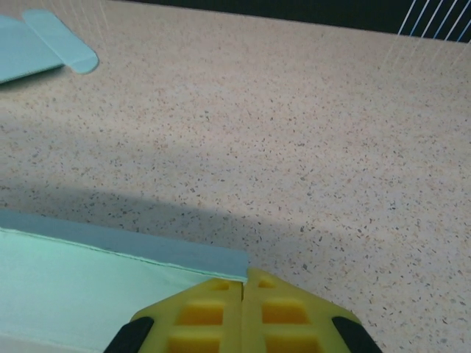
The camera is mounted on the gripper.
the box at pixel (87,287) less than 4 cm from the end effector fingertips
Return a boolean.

false

